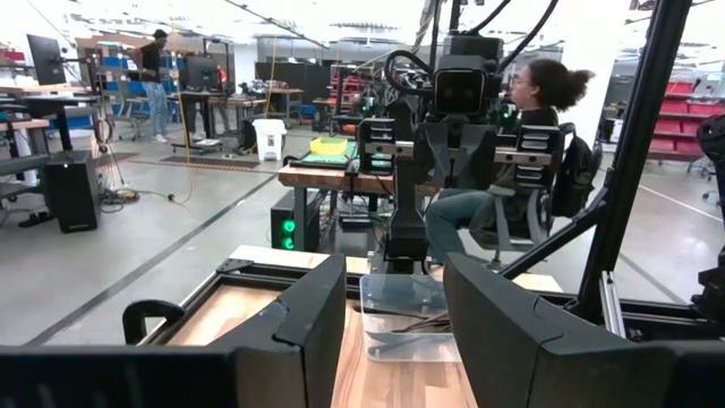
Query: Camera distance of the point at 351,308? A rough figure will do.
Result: It's about 2 feet away.
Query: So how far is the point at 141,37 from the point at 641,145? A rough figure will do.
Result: Estimated: 20 feet.
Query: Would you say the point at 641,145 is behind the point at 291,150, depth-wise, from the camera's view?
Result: No.
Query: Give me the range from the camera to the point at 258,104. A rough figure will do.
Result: Its depth is about 19 feet.
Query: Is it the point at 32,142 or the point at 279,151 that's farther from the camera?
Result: the point at 279,151
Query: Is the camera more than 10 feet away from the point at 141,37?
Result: Yes.
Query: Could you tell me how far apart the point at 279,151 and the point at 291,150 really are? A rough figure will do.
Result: Approximately 1 foot.
